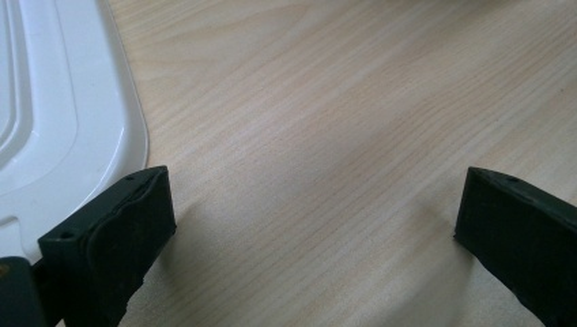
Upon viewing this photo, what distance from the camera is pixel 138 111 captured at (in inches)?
4.71

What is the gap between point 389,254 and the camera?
3.82 inches

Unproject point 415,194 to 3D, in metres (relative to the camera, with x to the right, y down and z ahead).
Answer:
(0.046, 0.011, 0.106)

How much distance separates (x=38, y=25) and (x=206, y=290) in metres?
0.144

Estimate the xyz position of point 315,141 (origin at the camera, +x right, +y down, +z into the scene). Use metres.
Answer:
(0.010, -0.009, 0.115)

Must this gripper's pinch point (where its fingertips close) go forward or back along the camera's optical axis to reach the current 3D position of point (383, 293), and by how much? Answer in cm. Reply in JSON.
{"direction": "back", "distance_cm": 2.1}

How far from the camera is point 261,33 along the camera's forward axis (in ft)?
0.460

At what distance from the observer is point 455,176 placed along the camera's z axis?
0.355ft

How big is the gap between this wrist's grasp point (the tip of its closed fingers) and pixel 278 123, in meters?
0.028

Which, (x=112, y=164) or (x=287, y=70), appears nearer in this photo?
(x=112, y=164)

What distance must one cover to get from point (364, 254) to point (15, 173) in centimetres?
12.8

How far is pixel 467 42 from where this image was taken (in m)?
0.136

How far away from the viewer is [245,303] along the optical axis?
9.1 centimetres

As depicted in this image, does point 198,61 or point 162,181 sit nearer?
point 162,181

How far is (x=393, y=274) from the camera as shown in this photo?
9.4 centimetres

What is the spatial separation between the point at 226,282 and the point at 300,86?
82 mm

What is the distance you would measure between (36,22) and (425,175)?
0.606ft

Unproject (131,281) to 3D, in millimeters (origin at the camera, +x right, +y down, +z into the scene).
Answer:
(-37, 27, 68)

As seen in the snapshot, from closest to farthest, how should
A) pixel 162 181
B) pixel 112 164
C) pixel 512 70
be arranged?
pixel 162 181, pixel 112 164, pixel 512 70

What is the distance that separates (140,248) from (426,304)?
8.4 cm

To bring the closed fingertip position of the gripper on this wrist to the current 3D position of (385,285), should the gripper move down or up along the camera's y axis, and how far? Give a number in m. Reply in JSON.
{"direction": "down", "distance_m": 0.031}

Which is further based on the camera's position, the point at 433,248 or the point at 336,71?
the point at 336,71

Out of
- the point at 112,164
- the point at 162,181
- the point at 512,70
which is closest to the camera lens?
the point at 162,181

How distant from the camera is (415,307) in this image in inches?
3.56

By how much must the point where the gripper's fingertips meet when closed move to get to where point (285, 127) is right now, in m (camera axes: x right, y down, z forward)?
(-0.011, -0.022, 0.004)

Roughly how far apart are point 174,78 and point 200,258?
0.257 ft

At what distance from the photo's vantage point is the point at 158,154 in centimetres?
11.4
